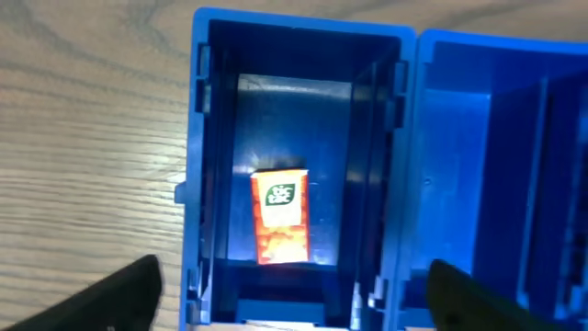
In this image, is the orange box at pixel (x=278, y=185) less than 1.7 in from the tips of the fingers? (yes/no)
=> No
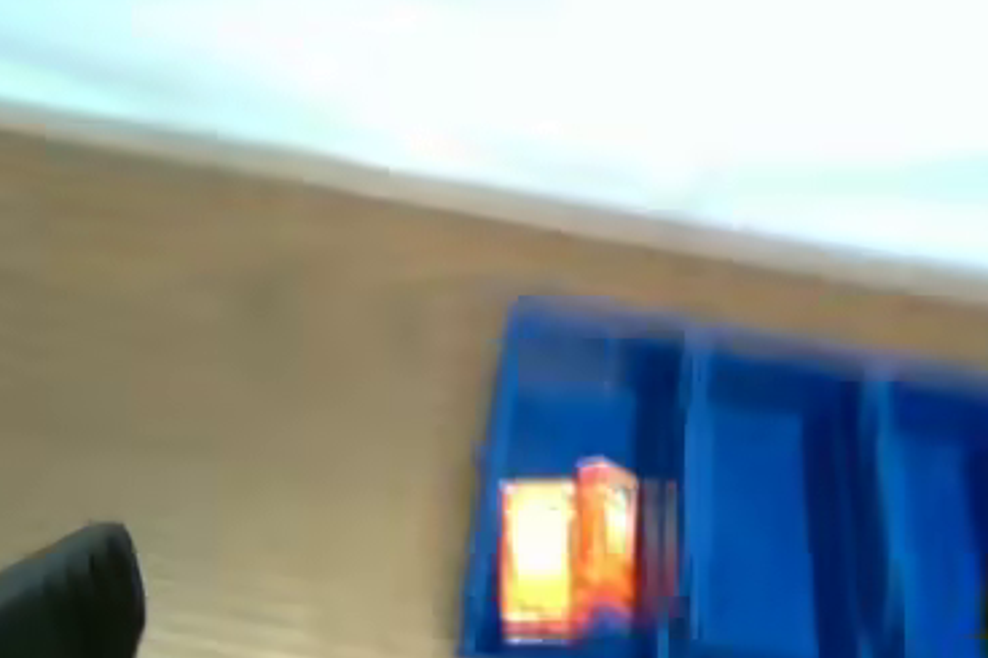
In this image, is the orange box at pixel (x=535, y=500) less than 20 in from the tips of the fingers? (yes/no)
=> Yes
